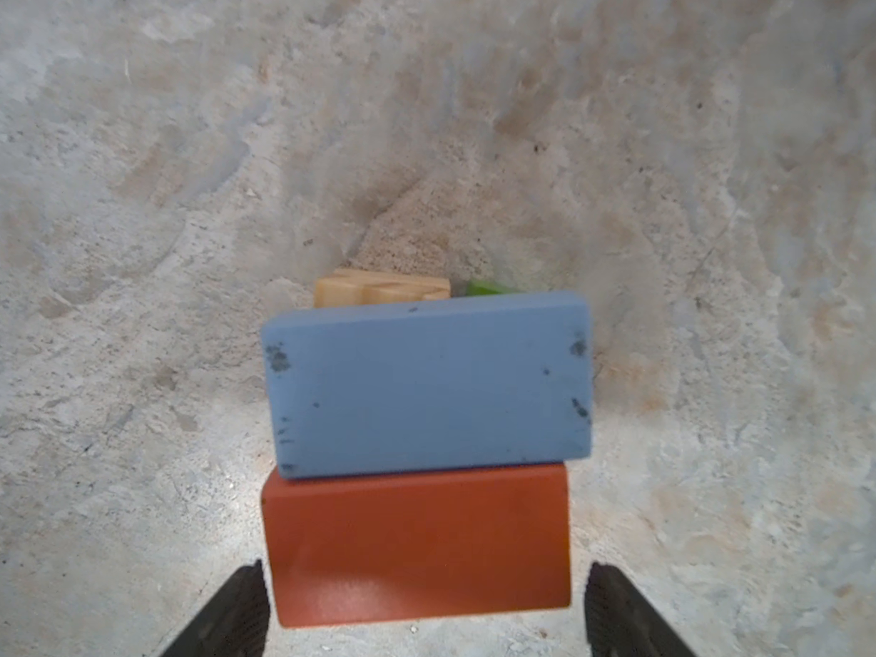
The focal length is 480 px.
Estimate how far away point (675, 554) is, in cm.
14.4
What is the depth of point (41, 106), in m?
0.124
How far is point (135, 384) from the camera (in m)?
0.136
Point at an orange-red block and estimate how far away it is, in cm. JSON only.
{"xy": [416, 543], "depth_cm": 9.5}
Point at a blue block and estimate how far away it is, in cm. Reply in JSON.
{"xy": [426, 391], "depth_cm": 9.0}
